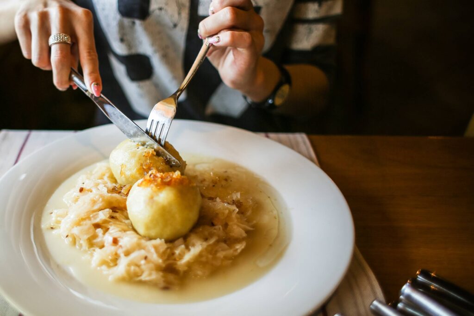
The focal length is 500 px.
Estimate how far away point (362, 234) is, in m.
0.422
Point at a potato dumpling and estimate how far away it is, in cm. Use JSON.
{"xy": [140, 162], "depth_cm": 42.4}
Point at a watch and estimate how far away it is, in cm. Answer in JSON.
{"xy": [276, 93], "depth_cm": 61.2}
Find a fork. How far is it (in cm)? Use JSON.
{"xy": [171, 102], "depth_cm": 44.5}
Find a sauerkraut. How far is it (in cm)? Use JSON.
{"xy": [142, 253], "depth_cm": 36.1}
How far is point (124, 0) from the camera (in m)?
0.609
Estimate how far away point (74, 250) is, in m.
0.378
